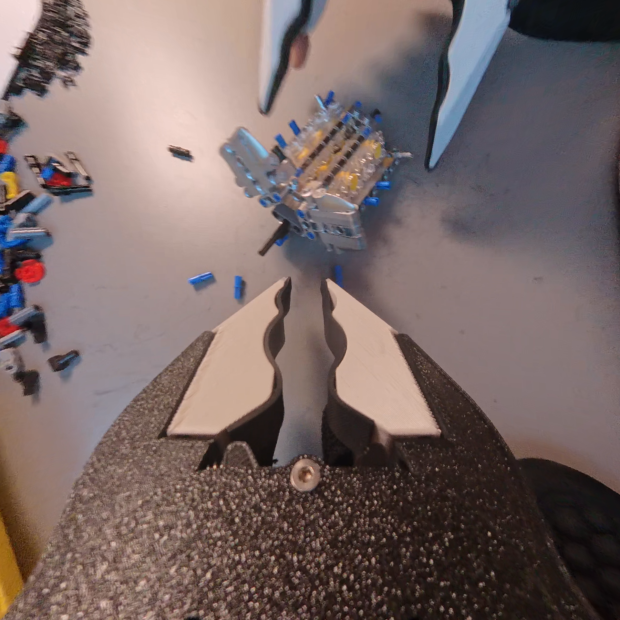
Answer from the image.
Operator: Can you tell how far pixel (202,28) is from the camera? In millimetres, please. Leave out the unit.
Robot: 211
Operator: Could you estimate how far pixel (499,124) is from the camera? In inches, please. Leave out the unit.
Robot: 7.9
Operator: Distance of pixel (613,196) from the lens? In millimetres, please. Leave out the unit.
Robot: 192
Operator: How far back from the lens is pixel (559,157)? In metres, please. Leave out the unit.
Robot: 0.197
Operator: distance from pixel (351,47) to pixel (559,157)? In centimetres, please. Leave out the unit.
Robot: 18.4
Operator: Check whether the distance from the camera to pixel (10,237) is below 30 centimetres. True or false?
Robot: True.
